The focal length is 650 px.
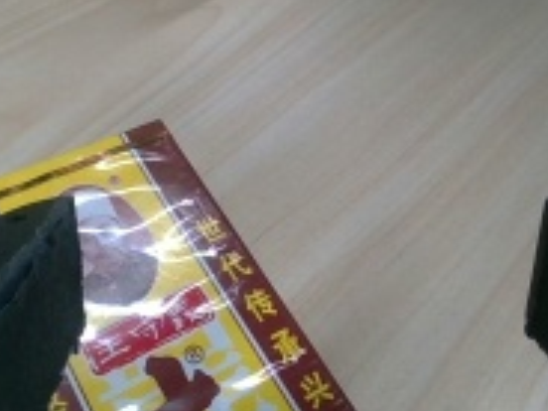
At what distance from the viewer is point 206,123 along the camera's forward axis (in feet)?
0.660

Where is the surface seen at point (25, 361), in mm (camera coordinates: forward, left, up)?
(76, 30, -19)

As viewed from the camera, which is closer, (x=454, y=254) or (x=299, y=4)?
(x=454, y=254)

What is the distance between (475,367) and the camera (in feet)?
0.566

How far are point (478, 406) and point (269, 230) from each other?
0.233 feet

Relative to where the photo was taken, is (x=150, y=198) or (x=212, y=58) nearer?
(x=150, y=198)

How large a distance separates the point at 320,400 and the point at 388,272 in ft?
0.192

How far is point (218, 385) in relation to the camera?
0.132 m

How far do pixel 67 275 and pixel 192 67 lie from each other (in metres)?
0.133

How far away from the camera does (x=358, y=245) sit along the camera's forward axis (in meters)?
0.186

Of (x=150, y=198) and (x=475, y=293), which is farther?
(x=475, y=293)

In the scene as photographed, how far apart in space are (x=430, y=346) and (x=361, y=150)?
0.215ft

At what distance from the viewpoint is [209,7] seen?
0.754 feet

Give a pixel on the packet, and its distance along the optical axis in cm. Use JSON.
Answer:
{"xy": [215, 361], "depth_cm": 13.4}

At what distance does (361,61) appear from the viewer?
0.750ft

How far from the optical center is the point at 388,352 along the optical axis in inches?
6.71

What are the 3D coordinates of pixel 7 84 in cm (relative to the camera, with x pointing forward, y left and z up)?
(19.6, 8.2, 3.7)

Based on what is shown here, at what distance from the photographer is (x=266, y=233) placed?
0.183m
